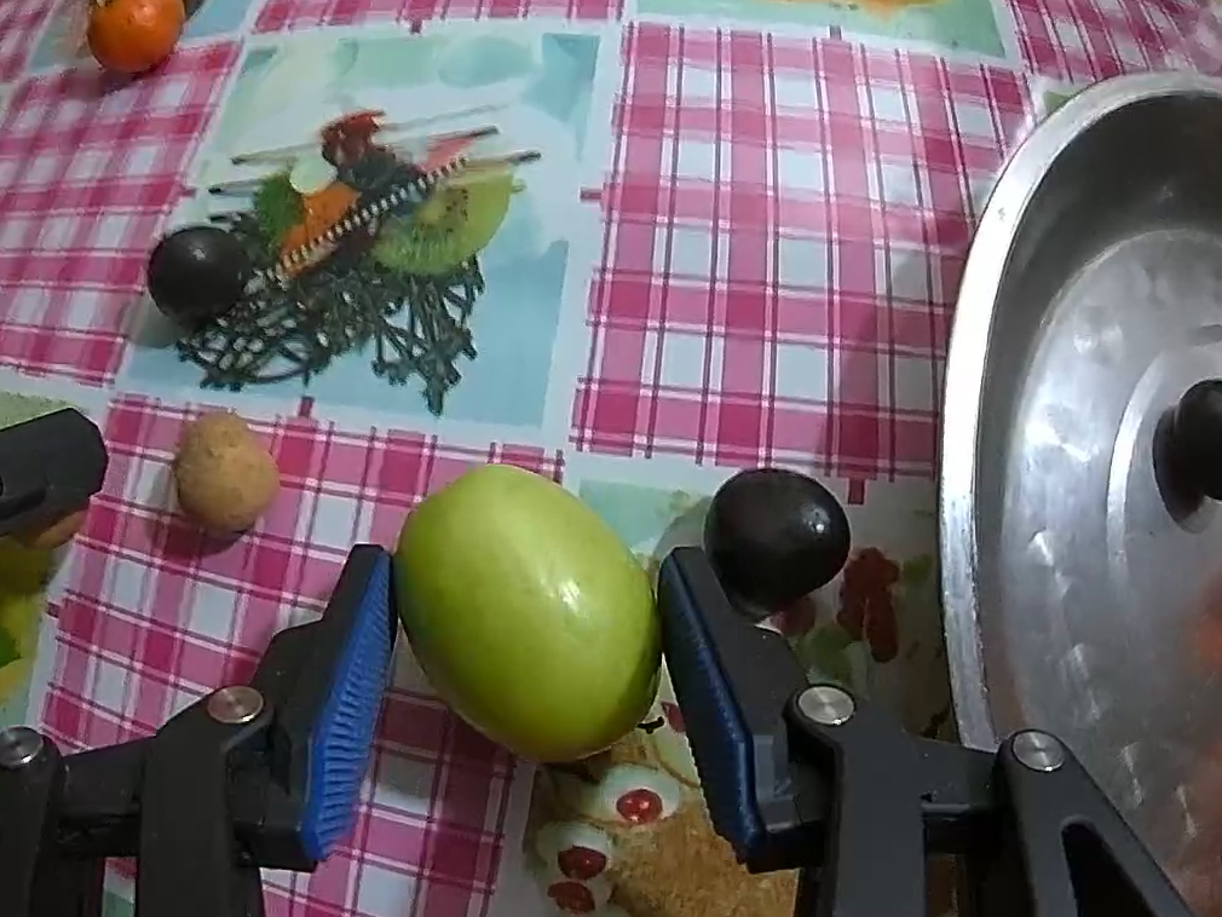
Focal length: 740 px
Kindly provide the distance between the green fruit at pixel (526,611) and the steel bowl at pixel (1118,639). Use cm. Leave out the unit. Answer: 13.6
Is the green fruit at pixel (526,611)'s width under 6 cm? Answer: Yep
How far does the steel bowl at pixel (1118,639) lie from the point of view of this shot (cm)? Leave out the unit. Answer: 11.8
Estimate depth: the green fruit at pixel (526,611). Use cm. Leave out the unit. Answer: 10.2
